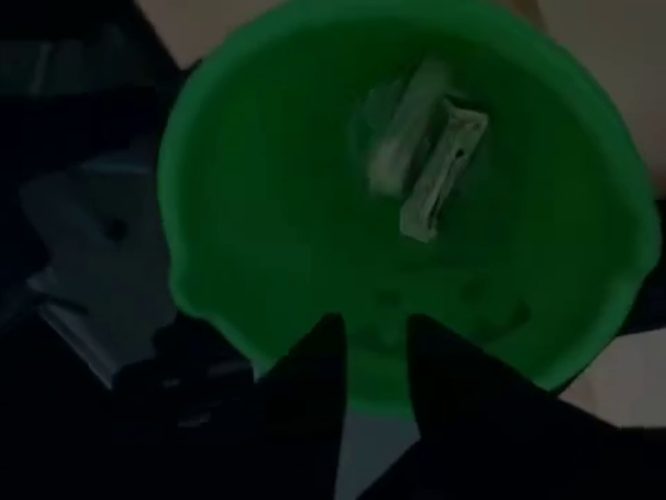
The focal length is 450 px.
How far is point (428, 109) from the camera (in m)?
0.247
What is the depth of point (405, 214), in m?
0.273
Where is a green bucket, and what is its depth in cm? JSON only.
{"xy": [292, 209], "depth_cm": 23.4}
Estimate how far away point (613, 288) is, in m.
0.138
